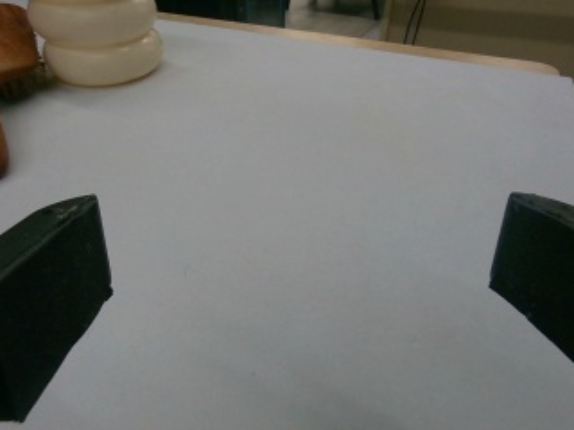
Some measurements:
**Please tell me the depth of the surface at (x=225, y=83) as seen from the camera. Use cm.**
It's 34.0 cm away.

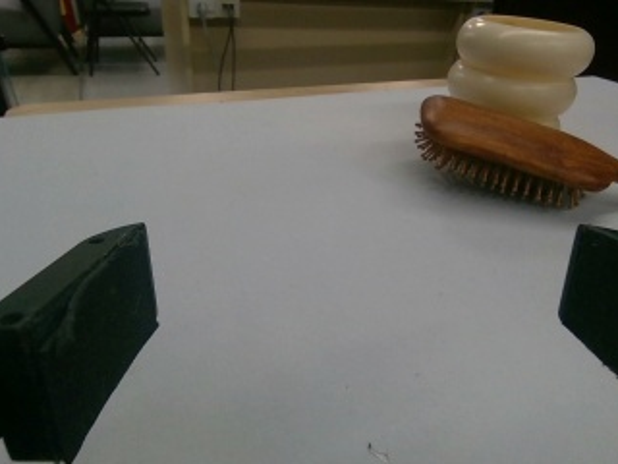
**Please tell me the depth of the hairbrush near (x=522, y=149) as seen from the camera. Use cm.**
It's 26.5 cm away.

